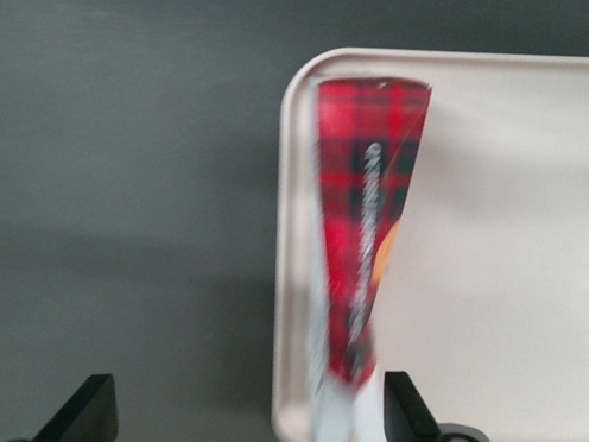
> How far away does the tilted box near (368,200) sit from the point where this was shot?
Seen from the camera, the tilted box near (368,200) lies at a depth of 17.0 centimeters.
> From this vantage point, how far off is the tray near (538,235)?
The range from the camera to the tray near (538,235) is 29.0 centimeters.
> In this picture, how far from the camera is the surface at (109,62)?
The camera is separated from the surface at (109,62) by 25.4 centimeters.
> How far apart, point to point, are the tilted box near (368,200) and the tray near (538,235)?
The distance of the tilted box near (368,200) from the tray near (538,235) is about 17.4 centimeters.
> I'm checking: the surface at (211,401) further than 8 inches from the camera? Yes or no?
yes
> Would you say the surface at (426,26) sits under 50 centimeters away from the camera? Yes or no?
yes
